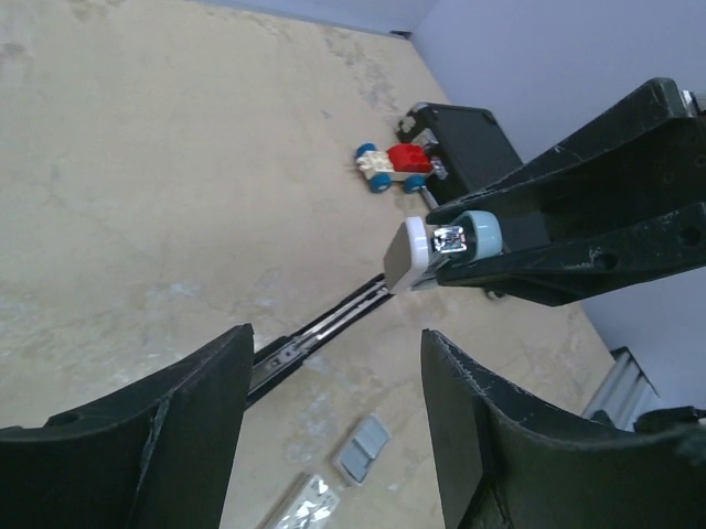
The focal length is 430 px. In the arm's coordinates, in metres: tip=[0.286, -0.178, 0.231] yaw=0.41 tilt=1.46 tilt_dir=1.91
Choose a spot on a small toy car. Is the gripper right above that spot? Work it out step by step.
Small toy car: pixel (405, 164)
Going straight down, the gripper lands at: (184, 450)
Offset right in the image: about 0.187 m
Offset up in the image: about 0.355 m
Image right, in the arm's axes = (cos(yaw), sin(yaw)) = (cos(0.41), sin(0.41)) = (0.917, 0.399)
Image up, in the arm's axes = (-sin(yaw), cos(yaw)) = (-0.399, 0.917)
Move = offset right * image right + offset up * image up = 0.187 * (0.917, 0.399) + 0.355 * (-0.399, 0.917) = (0.030, 0.400) m
New position = tip + move = (0.286, -0.178) + (0.030, 0.400) = (0.316, 0.222) m
Distance to move = sqrt(0.030^2 + 0.400^2) = 0.401 m
Lined up (within 0.02 m)? 0.401 >= 0.02, so no
